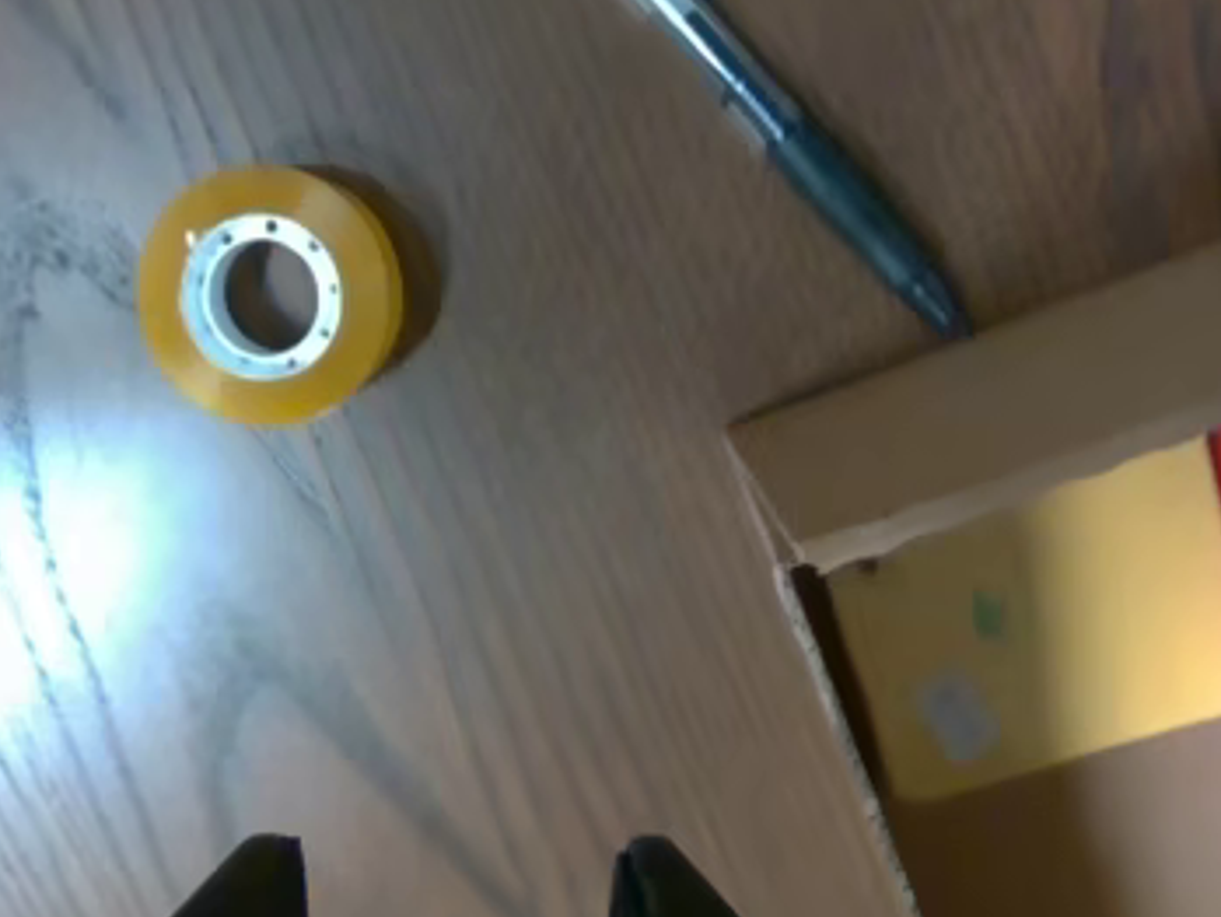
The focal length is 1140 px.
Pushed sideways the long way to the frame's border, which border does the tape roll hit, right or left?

right

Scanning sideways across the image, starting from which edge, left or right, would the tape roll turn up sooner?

left

